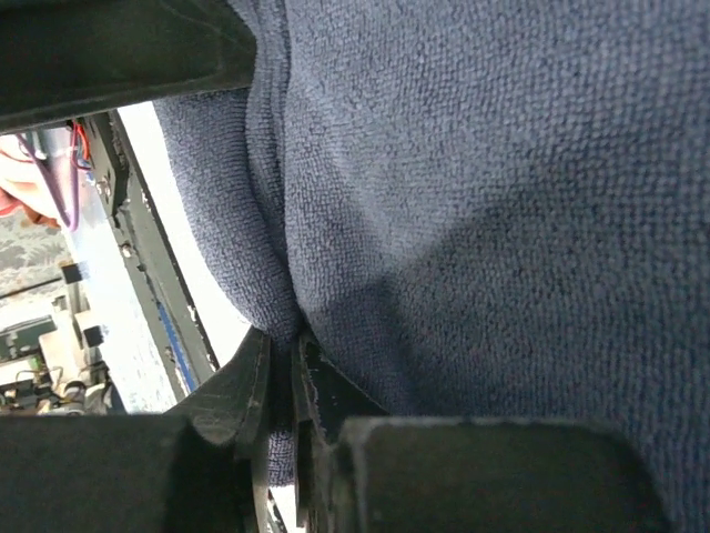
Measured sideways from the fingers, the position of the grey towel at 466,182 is 0.031 metres right.
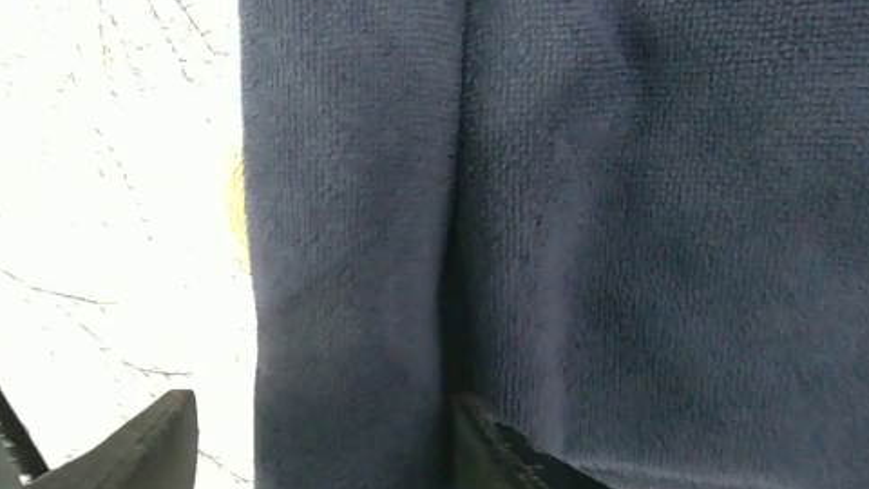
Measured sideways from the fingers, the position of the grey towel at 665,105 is 0.058 metres right.
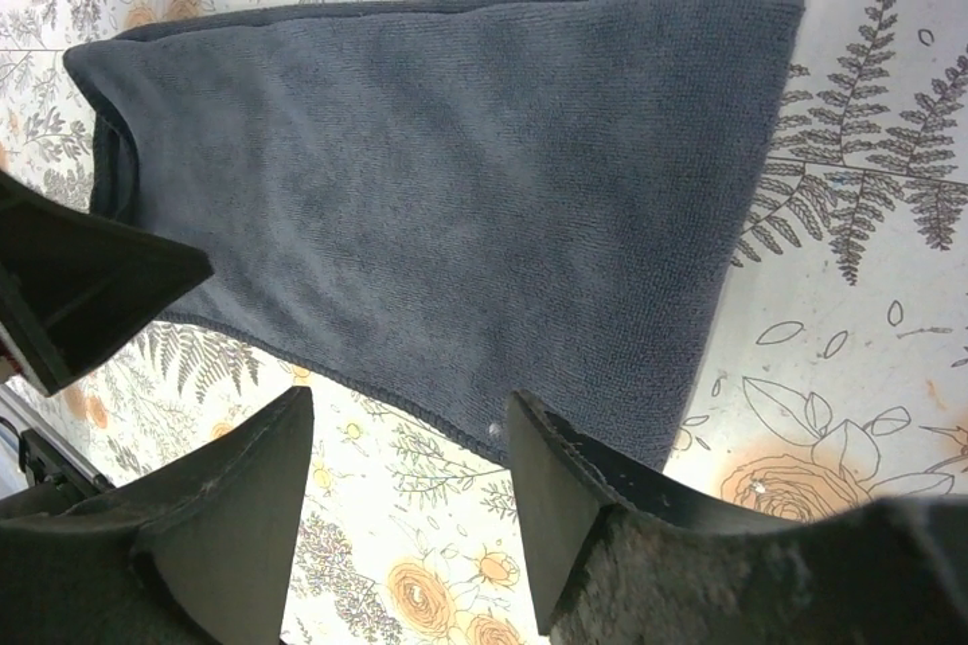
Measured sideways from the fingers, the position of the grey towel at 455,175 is 0.016 metres right.
